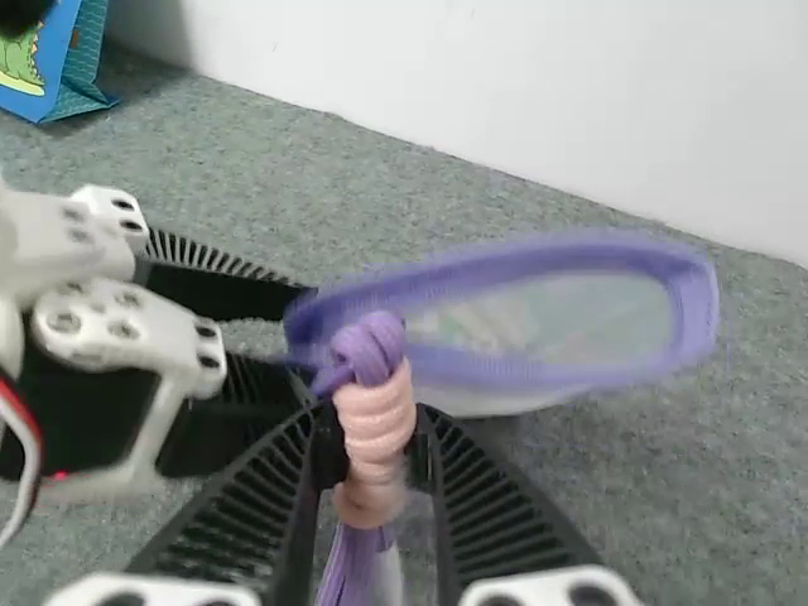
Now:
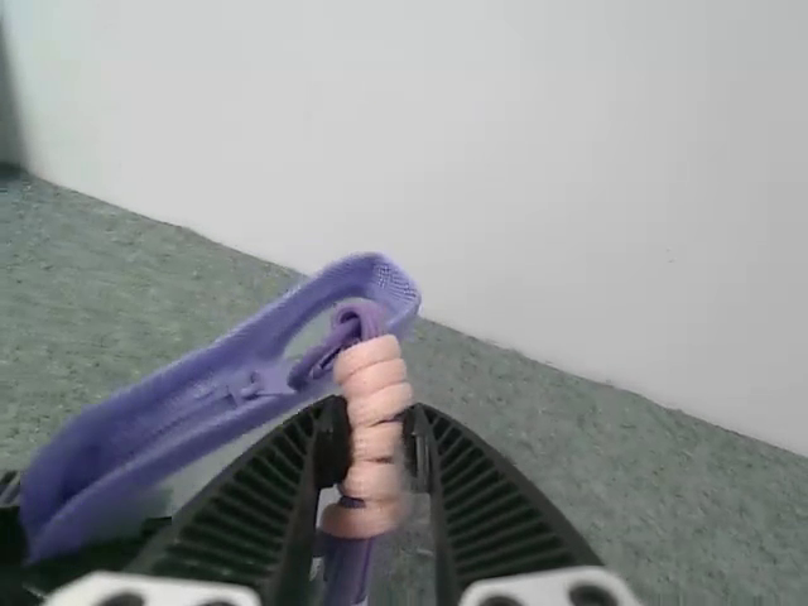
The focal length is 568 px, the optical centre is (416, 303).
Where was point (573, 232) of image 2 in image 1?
[731, 84]
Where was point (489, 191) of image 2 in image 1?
[637, 44]
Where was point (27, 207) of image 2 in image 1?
[197, 101]
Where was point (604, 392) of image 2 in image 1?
[755, 260]
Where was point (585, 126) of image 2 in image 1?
out of view
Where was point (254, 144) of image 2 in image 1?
[395, 19]
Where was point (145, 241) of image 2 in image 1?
[299, 127]
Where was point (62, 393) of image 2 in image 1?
[246, 251]
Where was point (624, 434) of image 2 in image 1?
[776, 300]
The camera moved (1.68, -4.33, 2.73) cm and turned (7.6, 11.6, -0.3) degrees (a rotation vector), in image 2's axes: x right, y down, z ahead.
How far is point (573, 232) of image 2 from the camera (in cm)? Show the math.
Same point in image 1: (731, 84)
Lens distortion: small
With the camera's turn undone = (731, 84) rotated by (-7.6, -11.6, 0.3) degrees = (586, 182)
Shift in y = 182 - 232 = -50 px
Pixels from centre = 182 - 303 = -121 px
Depth = (focal length · move down - pixels from centre · move ahead) / shift = (568 · (-4.33) - (-121) · 2.73) / (-50) = (-2459.44 - (-330.33)) / (-50) = -2129.11 / (-50) = 42.6 cm
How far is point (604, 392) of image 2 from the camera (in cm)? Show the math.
Same point in image 1: (755, 260)
Lens distortion: small
With the camera's turn undone = (755, 260) rotated by (-7.6, -11.6, 0.3) degrees = (614, 338)
Shift in y = 338 - 392 = -54 px
Pixels from centre = 338 - 303 = 35 px
Depth = (focal length · move down - pixels from centre · move ahead) / shift = (568 · (-4.33) - 35 · 2.73) / (-54) = (-2459.44 - 95.55) / (-54) = -2554.99 / (-54) = 47.3 cm
